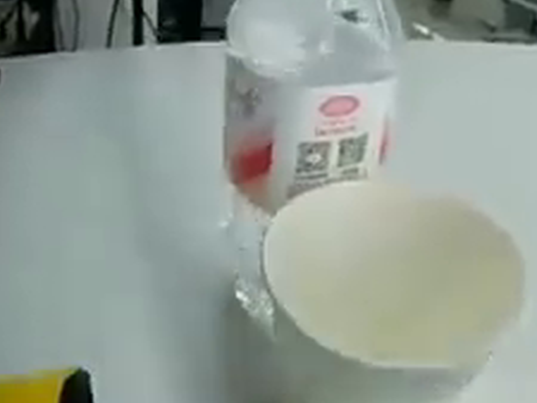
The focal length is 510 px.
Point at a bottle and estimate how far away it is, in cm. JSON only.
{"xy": [313, 25], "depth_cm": 15.3}
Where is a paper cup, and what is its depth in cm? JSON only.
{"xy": [394, 282], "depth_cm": 13.0}
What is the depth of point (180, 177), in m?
0.31
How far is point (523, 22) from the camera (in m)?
3.34
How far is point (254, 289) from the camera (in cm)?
21.0
